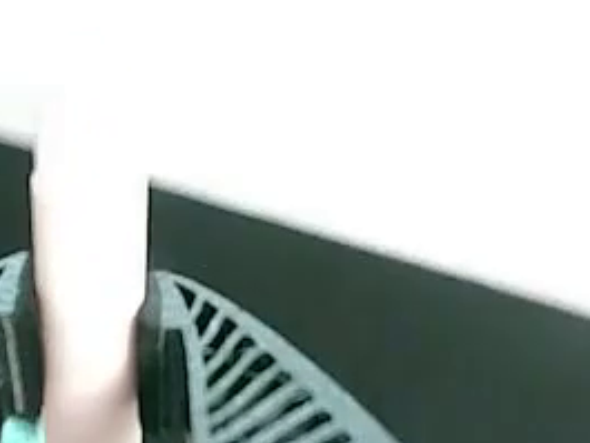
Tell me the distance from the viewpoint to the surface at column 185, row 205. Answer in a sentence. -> It's 53.3 cm away.
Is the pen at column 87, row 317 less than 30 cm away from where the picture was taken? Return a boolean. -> true
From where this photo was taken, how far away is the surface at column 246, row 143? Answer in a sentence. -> It's roughly 51.3 cm from the lens.
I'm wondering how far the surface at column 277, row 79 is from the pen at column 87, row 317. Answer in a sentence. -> That's roughly 35.9 cm.
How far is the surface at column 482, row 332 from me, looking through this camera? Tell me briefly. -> Approximately 50.7 cm.
